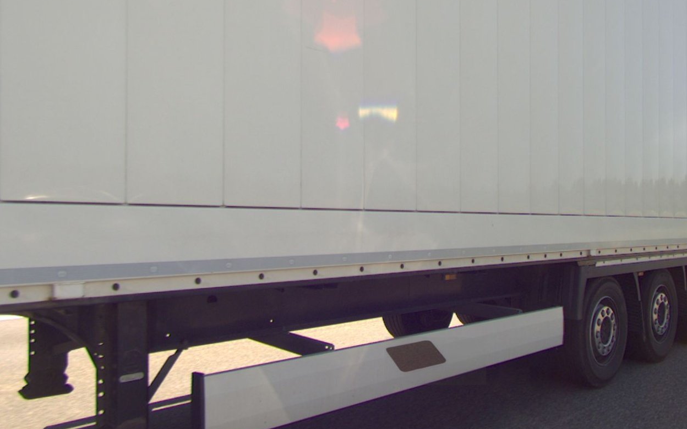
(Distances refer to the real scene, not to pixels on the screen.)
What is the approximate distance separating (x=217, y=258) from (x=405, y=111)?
1428 mm

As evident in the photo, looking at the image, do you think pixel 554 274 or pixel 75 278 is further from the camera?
pixel 554 274

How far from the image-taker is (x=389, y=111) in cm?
297

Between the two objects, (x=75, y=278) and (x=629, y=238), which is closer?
(x=75, y=278)

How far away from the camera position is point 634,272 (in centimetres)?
537

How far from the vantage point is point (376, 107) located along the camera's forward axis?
9.55ft

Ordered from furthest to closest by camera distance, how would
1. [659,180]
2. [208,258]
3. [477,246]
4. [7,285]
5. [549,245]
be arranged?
[659,180], [549,245], [477,246], [208,258], [7,285]

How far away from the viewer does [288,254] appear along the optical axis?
93.7 inches

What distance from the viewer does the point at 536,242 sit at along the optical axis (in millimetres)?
3827

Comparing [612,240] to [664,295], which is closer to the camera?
[612,240]

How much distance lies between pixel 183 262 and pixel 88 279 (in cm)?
33

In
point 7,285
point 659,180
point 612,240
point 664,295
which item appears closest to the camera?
point 7,285

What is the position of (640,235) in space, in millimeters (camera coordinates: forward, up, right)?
(5039, -188, 2744)

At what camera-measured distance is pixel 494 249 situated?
3.44 meters

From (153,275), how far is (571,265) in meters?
3.64

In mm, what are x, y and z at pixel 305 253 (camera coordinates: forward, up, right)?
(2574, -176, -178)

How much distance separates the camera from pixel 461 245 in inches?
126

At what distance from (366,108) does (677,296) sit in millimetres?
4775

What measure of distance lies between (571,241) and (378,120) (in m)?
2.09

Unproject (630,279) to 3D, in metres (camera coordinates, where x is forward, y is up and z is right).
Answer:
(5.48, -0.63, 2.88)

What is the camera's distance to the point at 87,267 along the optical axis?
189 centimetres

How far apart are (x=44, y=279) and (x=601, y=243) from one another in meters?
4.24

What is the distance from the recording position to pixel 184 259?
2.16 m
